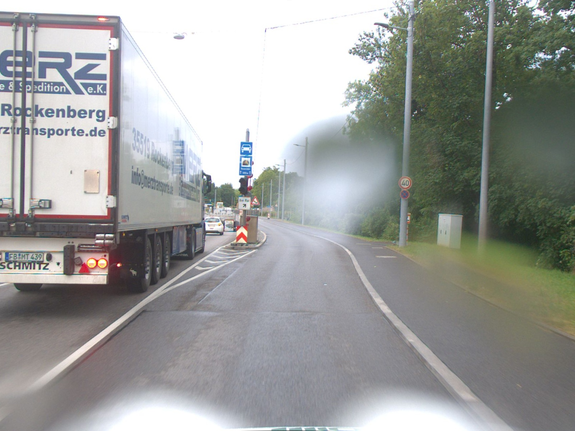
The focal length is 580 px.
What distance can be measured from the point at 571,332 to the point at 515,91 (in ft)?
82.2

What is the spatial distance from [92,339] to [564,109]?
22.2 m

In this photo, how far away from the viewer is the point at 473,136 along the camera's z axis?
3018 centimetres

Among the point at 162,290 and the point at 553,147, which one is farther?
the point at 553,147

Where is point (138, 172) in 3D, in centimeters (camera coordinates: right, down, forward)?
(-239, -66, 926)

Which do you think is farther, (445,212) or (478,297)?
(445,212)

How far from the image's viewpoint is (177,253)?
1492 cm

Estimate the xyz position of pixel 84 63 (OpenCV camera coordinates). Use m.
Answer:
(-2.57, -1.84, 7.34)

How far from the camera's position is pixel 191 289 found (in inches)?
465

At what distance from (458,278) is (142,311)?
24.5 ft

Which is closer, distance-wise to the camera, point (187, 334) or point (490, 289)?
point (187, 334)

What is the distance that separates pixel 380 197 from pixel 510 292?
37.1 meters

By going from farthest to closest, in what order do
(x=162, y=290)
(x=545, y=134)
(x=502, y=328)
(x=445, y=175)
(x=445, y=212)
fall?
(x=445, y=212) > (x=445, y=175) > (x=545, y=134) > (x=162, y=290) > (x=502, y=328)

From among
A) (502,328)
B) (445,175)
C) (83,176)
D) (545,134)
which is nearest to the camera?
(83,176)

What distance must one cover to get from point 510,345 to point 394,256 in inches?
575

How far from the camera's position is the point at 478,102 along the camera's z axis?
3292 cm

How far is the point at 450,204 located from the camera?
109 feet

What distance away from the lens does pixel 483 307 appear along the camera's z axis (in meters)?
9.63

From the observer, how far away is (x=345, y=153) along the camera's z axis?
5956 cm

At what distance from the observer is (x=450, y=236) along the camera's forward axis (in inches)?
1173

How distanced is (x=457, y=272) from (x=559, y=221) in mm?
11490

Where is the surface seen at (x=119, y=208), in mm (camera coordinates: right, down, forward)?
(-2308, -92, 7981)

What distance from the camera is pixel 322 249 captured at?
85.7ft
